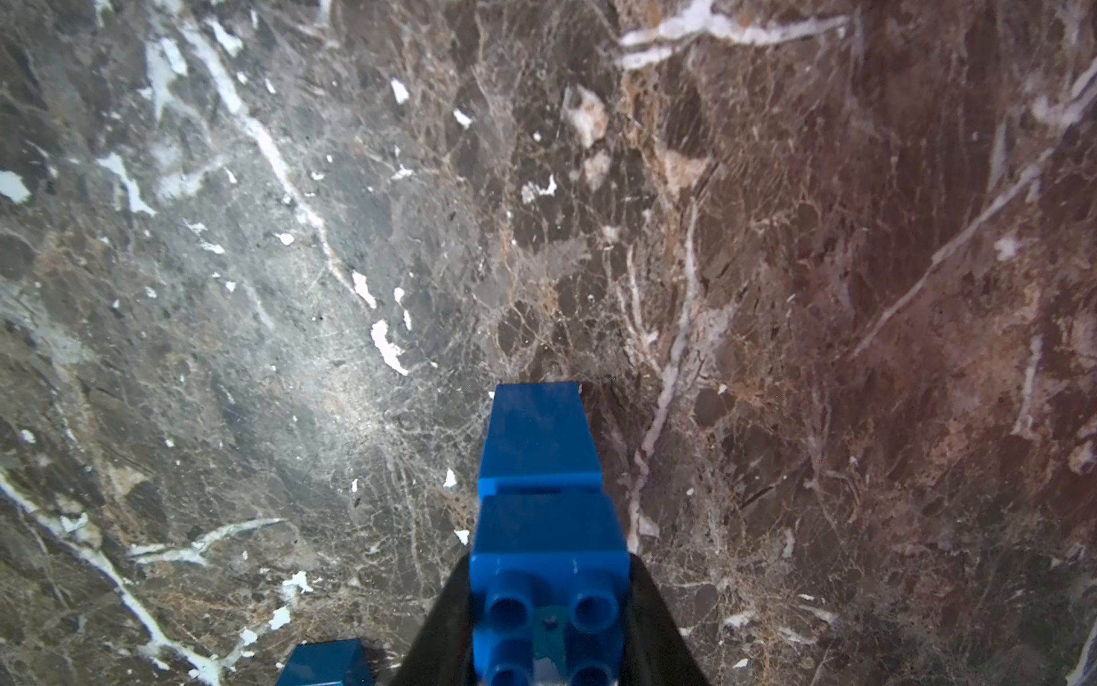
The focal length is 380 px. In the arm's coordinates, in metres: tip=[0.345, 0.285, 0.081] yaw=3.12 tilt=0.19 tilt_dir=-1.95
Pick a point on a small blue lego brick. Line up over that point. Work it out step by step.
Small blue lego brick: pixel (321, 663)
Where the gripper would land: (545, 571)
Offset right in the picture ≈ -0.102 m
Offset up in the picture ≈ -0.107 m
Picture right, in the arm's axes = (cos(yaw), sin(yaw)) = (cos(3.12), sin(3.12)) = (-1.000, 0.022)
Picture up, in the arm's axes = (-sin(yaw), cos(yaw)) = (-0.022, -1.000)
Move = offset right × picture right + offset up × picture up = -0.102 × (-1.000, 0.022) + (-0.107) × (-0.022, -1.000) = (0.104, 0.105) m
Target = tip + move = (0.345, 0.285) + (0.104, 0.105) = (0.449, 0.390) m
Distance to move = √(0.104² + 0.105²) = 0.148 m
Already lined up (within 0.02 m)? 0.148 ≥ 0.02, so no
